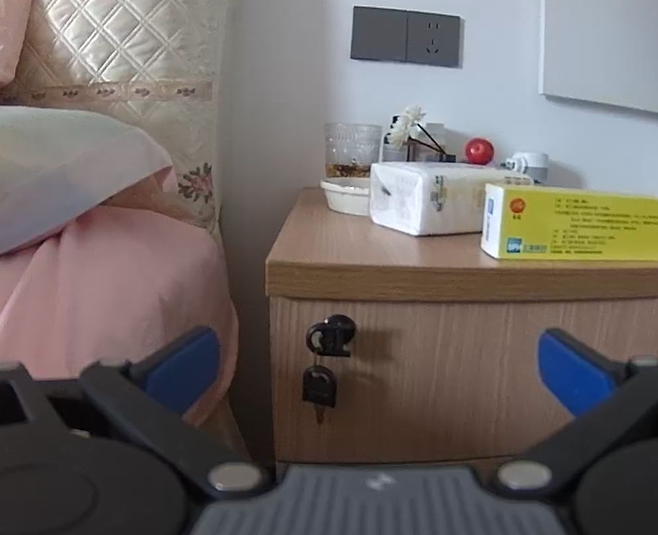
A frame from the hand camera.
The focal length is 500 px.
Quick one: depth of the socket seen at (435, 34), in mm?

707 mm

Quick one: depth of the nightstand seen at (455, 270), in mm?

329 mm

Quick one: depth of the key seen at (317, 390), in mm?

340 mm

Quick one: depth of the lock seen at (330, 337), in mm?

332 mm

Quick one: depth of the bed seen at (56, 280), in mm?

308 mm

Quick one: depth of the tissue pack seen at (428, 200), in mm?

406 mm

